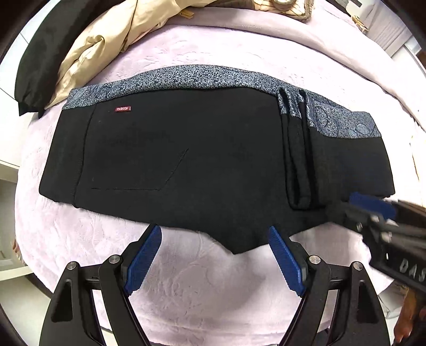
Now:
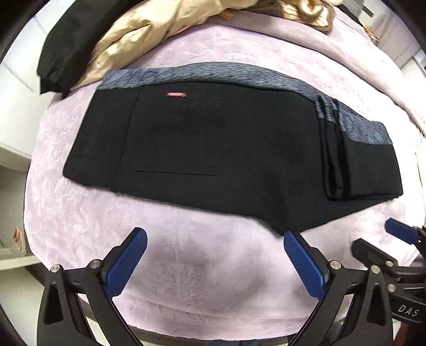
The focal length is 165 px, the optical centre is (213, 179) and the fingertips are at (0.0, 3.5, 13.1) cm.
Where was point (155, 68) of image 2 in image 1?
[109, 82]
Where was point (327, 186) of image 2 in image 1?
[291, 194]
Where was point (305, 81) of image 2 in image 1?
[267, 74]
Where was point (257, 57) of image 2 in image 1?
[215, 54]
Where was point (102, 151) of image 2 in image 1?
[65, 170]
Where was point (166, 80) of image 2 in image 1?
[115, 94]
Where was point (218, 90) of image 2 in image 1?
[163, 98]
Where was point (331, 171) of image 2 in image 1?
[294, 176]
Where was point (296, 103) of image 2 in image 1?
[253, 100]
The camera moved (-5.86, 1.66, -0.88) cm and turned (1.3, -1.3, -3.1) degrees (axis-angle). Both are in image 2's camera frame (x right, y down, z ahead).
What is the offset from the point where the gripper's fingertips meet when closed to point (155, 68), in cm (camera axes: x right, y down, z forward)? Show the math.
Match in image 1: (109, 82)
Lens distortion: too large to triangulate
Depth by eye ≈ 19.5 cm
Right of the camera ≈ -8.8 cm
Down from the camera ≈ -16.6 cm
From the fingertips = (right, down, depth) − fingertips = (-8.8, -16.6, 19.5) − (0.0, 3.5, 13.1) = (-8.8, -20.1, 6.4) cm
Would closing now pinch that exact spot? no
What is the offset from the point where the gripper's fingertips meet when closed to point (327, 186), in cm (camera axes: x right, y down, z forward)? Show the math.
Match in image 1: (291, 194)
Lens distortion: too large to triangulate
Depth by eye ≈ 17.9 cm
Right of the camera ≈ 15.1 cm
Down from the camera ≈ 0.9 cm
From the fingertips = (right, down, depth) − fingertips = (15.1, 0.9, 17.9) − (0.0, 3.5, 13.1) = (15.1, -2.6, 4.8) cm
Would closing now pinch that exact spot? no
